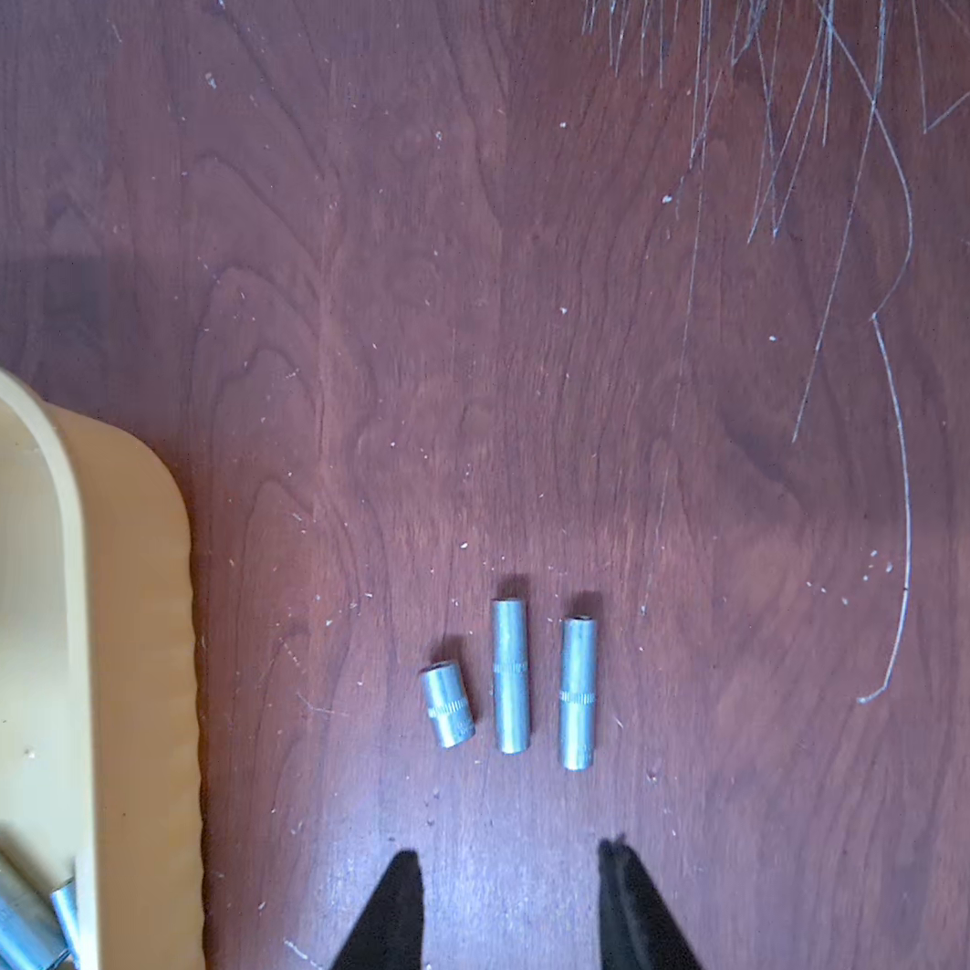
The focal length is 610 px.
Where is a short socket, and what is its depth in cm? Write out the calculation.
Pixel: (442, 678)
Endpoints: (436, 664), (457, 744)
Size in pixels = √((457 - 436)² + (744 - 664)²) = 83 px
True size ≈ 2.5 cm
Depth = focal length × true size / size in pixels = 610 × 2.5 / 83 = 18.4 cm
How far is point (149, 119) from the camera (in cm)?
22.6
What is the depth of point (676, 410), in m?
0.200
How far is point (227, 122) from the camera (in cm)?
22.2
